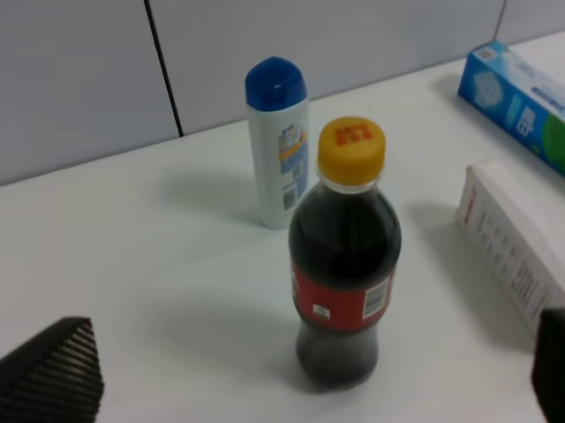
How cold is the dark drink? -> Can't tell from a photo.
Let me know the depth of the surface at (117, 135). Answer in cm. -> 55.1
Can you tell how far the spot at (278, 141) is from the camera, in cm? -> 39.3
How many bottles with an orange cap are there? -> There is one bottle with an orange cap.
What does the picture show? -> A bottle of dark drink with an orange cap stands on a white surface, with a white container with a blue top behind it, boxes to the right, and black gripper tips at the lower edges.
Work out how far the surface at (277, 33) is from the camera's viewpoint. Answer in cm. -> 52.7
